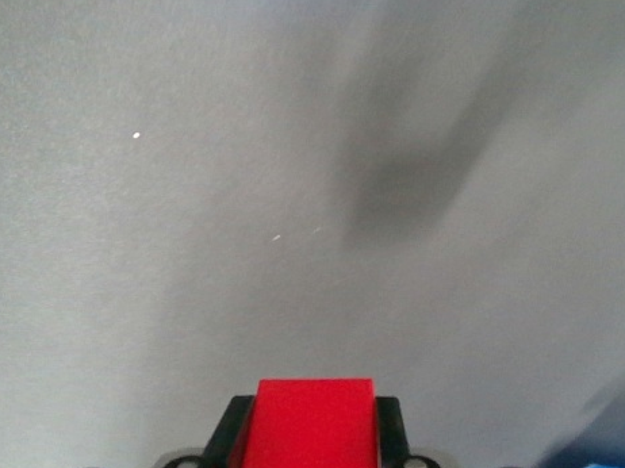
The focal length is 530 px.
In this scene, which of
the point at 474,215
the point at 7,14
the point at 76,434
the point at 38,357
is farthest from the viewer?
the point at 76,434

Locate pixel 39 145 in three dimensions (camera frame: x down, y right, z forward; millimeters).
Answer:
(-33, -102, 201)

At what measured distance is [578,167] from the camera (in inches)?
8.79

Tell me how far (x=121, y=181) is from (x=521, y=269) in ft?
0.600

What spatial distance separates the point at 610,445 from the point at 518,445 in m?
0.063

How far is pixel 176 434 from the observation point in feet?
0.926

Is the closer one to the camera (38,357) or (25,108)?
(25,108)

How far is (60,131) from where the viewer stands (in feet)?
0.653

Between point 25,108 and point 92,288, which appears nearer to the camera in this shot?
point 25,108

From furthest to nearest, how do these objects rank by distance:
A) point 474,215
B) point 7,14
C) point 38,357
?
point 38,357
point 474,215
point 7,14

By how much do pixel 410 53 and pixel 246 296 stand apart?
0.126 m

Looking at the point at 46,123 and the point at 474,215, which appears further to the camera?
the point at 474,215

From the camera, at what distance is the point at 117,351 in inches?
9.94

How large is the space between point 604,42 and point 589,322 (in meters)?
0.142

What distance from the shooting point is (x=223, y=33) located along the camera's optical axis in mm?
187

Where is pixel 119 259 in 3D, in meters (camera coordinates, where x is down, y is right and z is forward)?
(0.011, -0.082, 0.227)

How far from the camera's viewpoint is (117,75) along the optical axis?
191 millimetres

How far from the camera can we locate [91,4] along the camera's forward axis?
0.180 meters

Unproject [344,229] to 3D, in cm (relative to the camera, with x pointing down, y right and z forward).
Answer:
(-0.2, 1.4, 22.8)

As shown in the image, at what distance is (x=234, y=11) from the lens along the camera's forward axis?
0.184 meters

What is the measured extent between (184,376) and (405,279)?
0.120 meters

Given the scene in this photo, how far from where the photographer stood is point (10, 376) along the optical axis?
25.5cm

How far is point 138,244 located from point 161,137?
0.049m
